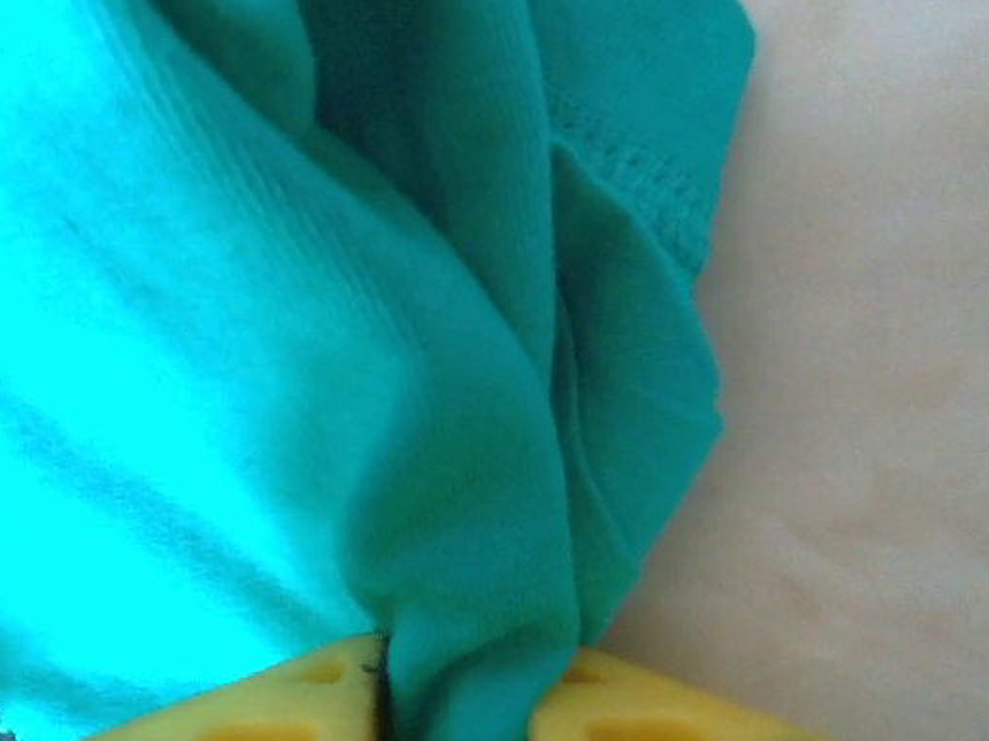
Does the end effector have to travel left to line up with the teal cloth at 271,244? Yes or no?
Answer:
yes
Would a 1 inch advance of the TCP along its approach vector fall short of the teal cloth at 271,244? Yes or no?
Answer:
no
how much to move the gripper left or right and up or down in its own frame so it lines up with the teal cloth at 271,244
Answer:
left by 2.0 cm; up by 5.1 cm
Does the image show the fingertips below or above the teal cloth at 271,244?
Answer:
below
